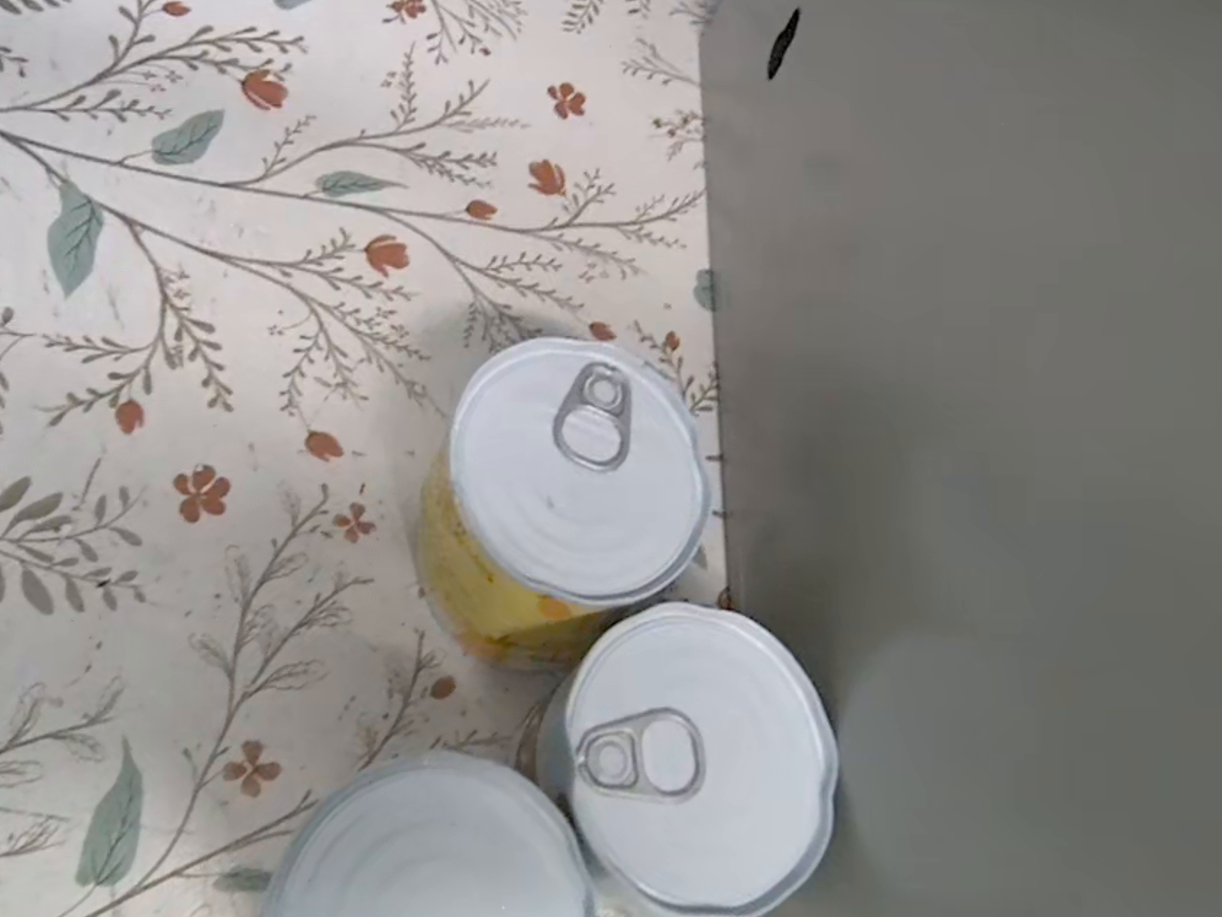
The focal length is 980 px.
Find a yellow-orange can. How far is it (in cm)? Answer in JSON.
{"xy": [566, 487], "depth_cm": 26.2}
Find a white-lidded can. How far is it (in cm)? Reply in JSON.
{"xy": [692, 758], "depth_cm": 24.5}
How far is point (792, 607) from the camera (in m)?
0.293
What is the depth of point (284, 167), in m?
0.342
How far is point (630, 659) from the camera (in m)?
0.249
